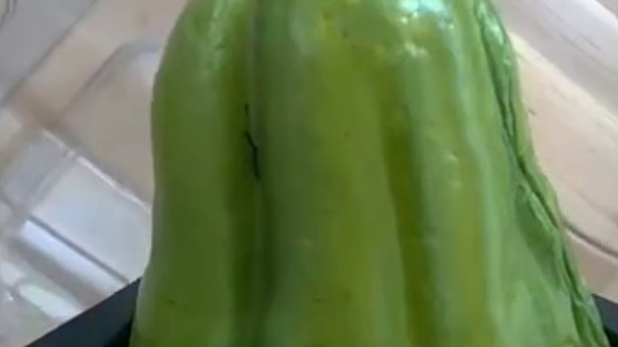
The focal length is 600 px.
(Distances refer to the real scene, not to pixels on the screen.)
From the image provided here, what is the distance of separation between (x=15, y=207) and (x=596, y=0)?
29.5 centimetres

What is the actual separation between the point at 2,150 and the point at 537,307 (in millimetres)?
240

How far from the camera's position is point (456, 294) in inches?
2.71

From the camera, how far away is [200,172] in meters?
0.074

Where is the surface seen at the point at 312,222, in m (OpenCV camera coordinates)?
(0.000, 0.006, 0.070)

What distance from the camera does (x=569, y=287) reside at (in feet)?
0.258

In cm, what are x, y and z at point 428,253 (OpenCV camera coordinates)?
(1.4, 0.9, 7.0)

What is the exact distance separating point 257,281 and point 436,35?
0.037 meters

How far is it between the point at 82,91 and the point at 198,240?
0.211 metres

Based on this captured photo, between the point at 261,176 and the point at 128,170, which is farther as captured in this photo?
the point at 128,170

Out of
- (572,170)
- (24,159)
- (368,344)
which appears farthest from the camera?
(572,170)

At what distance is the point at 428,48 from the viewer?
74 millimetres

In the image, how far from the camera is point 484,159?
74 millimetres

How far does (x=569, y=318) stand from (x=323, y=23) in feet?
0.159

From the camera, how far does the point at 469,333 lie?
6.8 cm

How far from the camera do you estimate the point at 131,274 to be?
253 millimetres

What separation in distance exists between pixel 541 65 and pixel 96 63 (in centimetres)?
21.1

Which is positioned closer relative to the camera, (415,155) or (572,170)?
(415,155)

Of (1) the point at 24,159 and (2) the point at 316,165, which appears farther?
(1) the point at 24,159

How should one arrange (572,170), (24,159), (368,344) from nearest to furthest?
(368,344)
(24,159)
(572,170)

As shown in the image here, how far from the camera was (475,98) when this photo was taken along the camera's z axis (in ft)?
0.249

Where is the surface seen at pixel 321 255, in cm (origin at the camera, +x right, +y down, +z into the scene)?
(0.1, 1.0, 6.9)

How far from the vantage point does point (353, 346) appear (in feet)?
0.218
